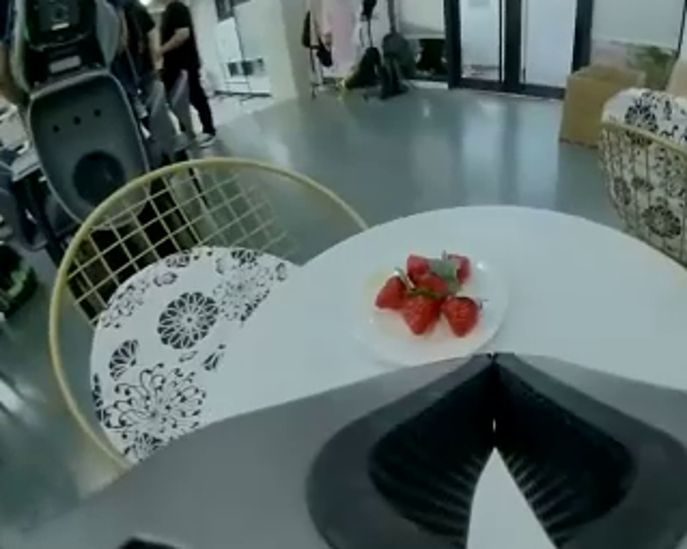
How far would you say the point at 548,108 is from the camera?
2420 mm

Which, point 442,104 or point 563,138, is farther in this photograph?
point 442,104

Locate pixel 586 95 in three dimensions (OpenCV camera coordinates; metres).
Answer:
(1.534, -1.172, 1.501)

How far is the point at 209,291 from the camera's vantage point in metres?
0.611

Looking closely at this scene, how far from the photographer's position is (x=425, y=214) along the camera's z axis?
436 mm

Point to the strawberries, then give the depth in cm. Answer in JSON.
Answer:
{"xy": [423, 306], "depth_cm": 28.7}

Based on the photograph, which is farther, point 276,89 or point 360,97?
point 276,89

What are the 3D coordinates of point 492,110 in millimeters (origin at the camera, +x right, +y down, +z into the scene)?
(1331, -1563, 2613)

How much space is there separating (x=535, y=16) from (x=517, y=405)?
3731mm

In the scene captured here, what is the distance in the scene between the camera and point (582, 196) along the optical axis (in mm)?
1448

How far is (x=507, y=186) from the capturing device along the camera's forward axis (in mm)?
1715

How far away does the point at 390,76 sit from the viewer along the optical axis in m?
3.413

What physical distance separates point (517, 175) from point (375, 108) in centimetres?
209.2

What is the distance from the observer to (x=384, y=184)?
6.824 feet

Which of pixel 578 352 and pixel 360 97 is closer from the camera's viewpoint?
pixel 578 352

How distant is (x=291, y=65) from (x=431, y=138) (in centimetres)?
276.0

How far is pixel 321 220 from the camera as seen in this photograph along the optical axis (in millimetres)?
1935

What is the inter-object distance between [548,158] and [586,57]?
1.559 m
